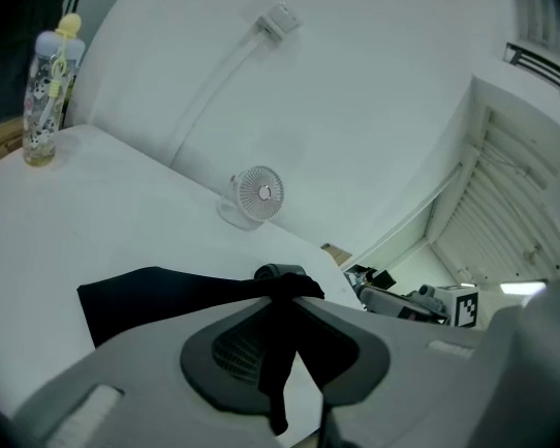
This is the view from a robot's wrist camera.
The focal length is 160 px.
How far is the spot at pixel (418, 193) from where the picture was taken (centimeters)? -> around 123.2 cm
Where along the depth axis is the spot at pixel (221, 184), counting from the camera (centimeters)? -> around 53.5 cm
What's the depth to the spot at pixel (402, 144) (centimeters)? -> around 67.7 cm
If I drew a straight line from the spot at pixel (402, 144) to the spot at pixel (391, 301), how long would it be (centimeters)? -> around 92.2 cm
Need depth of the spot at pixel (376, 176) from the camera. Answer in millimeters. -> around 799 mm
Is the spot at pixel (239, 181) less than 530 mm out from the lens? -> yes
